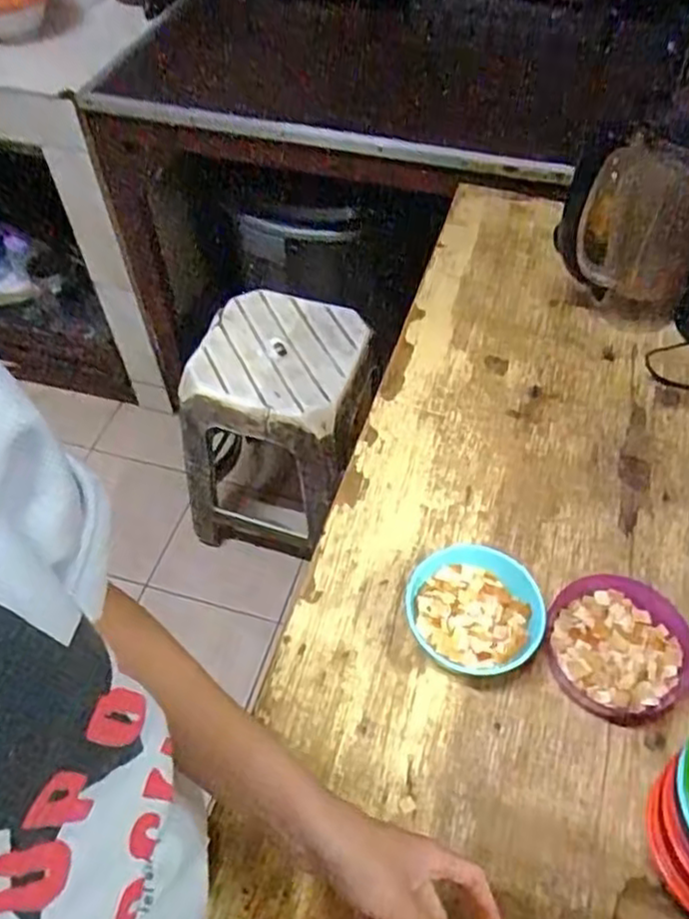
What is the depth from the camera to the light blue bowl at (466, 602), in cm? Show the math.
Edges: (404, 609), (546, 609)
Actual size across the line of sight ~ 12.2 cm
Apparent size = 546 - 404 = 142 px
Focal length ~ 690 px
Distance from the camera = focal length * actual size / apparent size = 690 * 12.2 / 142 = 59.3 cm
